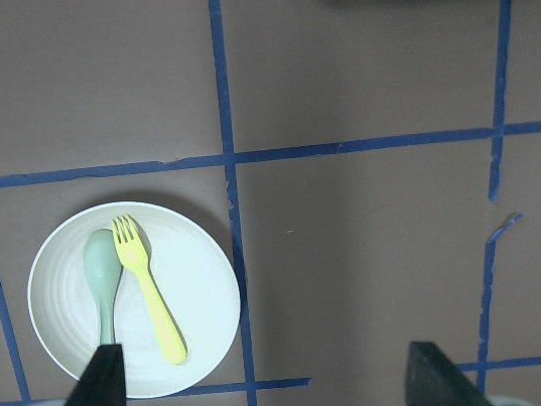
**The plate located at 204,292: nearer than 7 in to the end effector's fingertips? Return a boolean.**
False

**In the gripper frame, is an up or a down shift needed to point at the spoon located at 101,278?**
Down

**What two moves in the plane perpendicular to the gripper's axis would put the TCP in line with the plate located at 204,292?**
Left: 4.5 cm; down: 7.5 cm

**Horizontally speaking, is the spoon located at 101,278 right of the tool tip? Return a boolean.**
False

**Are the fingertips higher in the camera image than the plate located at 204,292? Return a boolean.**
False

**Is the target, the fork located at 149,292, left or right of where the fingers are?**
Left

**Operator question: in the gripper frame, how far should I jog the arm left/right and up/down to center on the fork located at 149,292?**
Left: 9.6 cm; down: 7.1 cm

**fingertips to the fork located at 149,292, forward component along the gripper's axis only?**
28.1 cm

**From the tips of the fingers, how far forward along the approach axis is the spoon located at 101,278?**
27.2 cm

